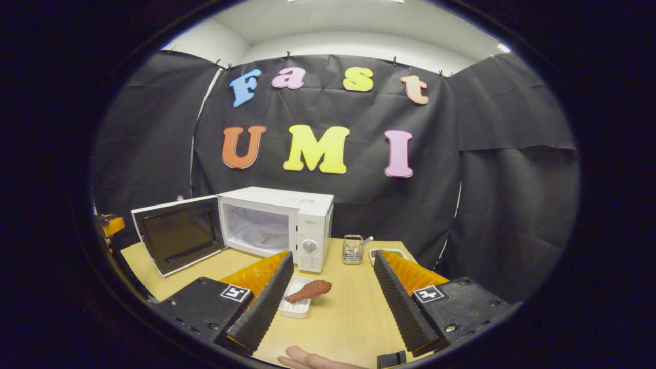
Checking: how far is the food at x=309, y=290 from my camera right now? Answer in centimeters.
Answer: 31.1 cm.
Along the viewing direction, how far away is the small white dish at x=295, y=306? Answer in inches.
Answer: 11.6 in.
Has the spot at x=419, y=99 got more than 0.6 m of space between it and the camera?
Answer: Yes.
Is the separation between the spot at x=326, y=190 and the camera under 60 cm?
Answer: No.
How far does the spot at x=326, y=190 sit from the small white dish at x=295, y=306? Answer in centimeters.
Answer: 69.7 cm.
